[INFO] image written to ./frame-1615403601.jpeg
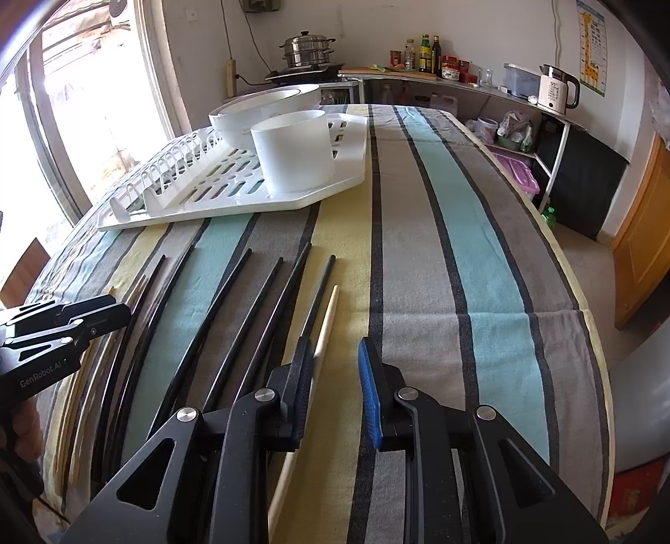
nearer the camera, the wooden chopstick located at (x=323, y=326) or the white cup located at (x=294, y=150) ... The wooden chopstick
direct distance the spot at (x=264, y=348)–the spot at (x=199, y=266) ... 0.09 metres
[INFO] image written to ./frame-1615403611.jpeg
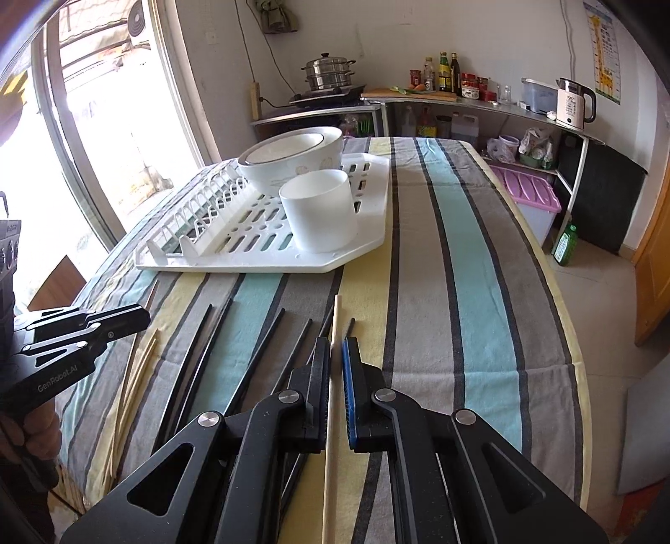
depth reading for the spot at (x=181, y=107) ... 0.88 metres
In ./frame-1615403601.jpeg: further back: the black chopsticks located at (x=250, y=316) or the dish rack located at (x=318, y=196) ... The dish rack
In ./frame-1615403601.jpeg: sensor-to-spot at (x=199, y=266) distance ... 0.18 metres
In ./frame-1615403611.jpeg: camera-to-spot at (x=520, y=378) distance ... 0.14 metres
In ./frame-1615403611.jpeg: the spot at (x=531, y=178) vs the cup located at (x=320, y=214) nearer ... The cup located at (x=320, y=214)
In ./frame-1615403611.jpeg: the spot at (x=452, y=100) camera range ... 0.79 metres
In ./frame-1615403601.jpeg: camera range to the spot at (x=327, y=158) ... 0.20 metres
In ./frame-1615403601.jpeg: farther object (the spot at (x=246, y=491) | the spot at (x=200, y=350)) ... The spot at (x=200, y=350)
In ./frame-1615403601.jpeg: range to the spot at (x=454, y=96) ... 1.02 metres
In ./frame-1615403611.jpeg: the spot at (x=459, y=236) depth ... 0.25 metres
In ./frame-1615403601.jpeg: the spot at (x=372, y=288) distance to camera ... 0.15 metres
